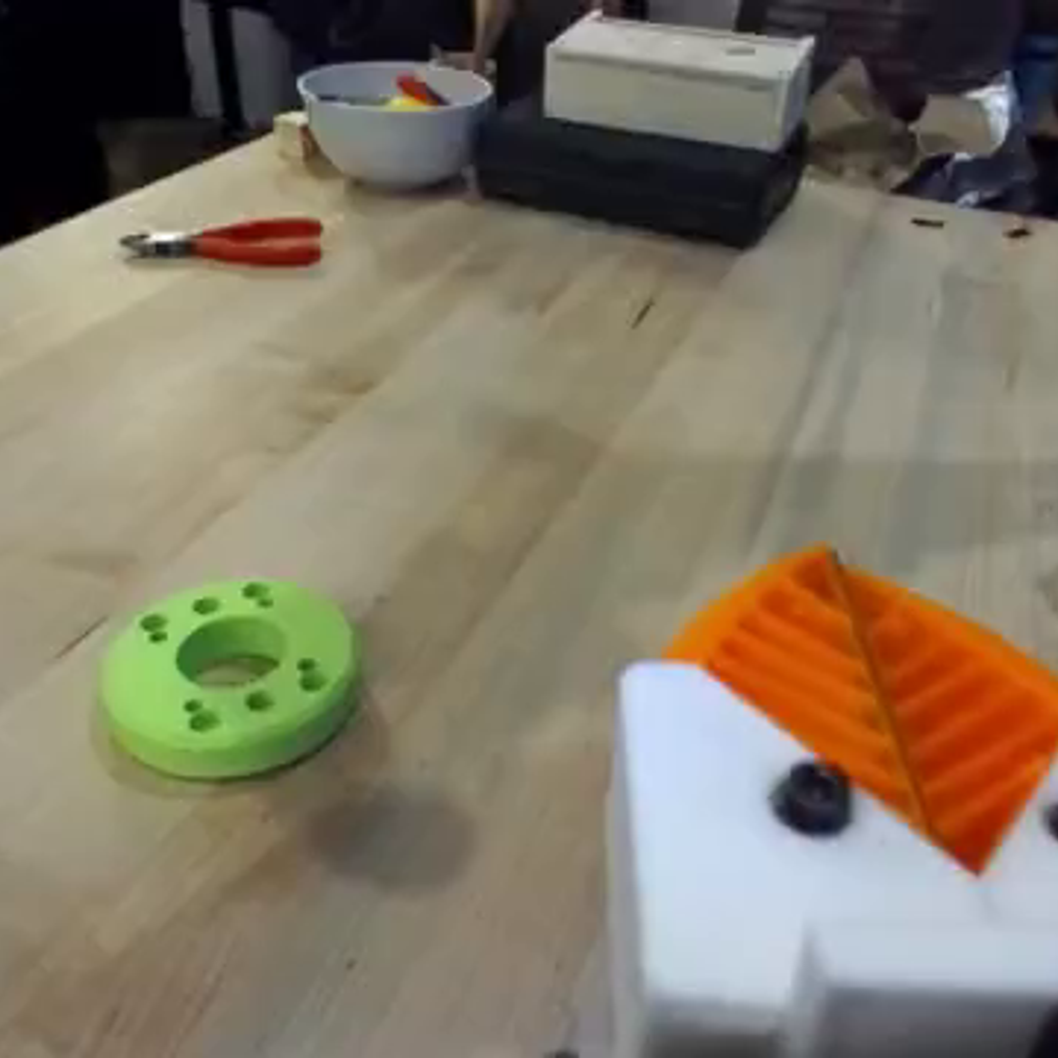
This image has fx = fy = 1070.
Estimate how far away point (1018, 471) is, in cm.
55.9
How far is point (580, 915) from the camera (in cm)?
32.7
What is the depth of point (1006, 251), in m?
0.826
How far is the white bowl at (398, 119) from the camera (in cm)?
80.6
